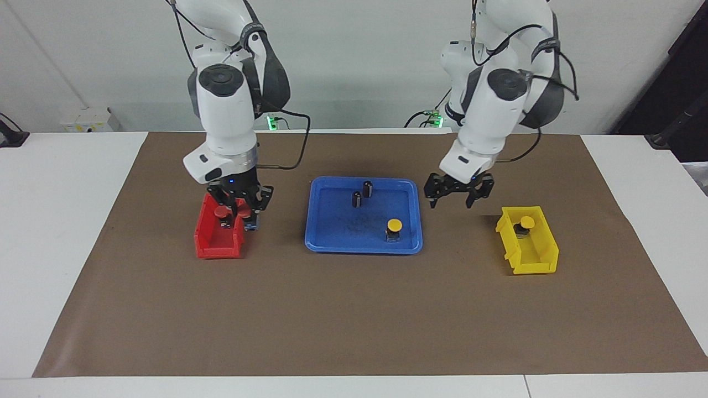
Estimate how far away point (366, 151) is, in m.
1.20
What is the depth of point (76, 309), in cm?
85.7
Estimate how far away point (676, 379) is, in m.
0.79
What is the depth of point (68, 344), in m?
0.81
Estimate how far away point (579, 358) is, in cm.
81.3
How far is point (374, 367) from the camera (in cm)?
79.0
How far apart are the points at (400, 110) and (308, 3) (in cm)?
75.4
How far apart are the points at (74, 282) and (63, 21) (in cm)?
126.2
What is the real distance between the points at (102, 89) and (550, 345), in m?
2.22
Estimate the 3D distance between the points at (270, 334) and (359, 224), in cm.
38.7
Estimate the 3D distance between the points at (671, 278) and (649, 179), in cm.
37.4
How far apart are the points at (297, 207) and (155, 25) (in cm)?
117.1
